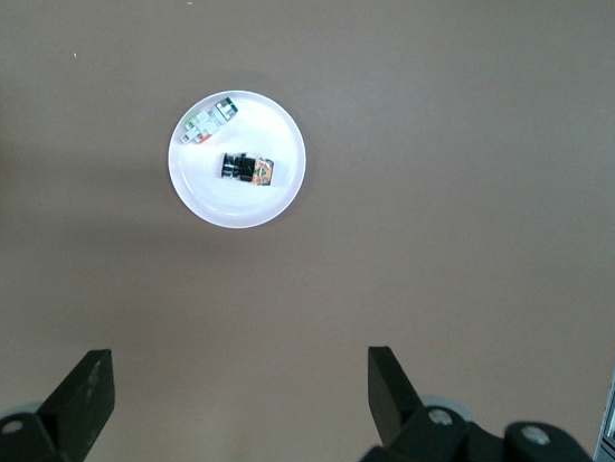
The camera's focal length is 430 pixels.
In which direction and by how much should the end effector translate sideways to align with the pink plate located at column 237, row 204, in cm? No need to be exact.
From here, 3 cm left.
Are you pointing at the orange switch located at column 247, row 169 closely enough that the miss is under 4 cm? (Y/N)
N.
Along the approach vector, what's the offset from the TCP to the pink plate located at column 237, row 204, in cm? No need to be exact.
44 cm from the fingertips.
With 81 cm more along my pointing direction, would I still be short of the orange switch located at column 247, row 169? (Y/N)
N.
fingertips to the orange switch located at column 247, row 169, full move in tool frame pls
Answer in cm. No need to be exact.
Move the gripper 1 cm left, 5 cm up and 42 cm forward.
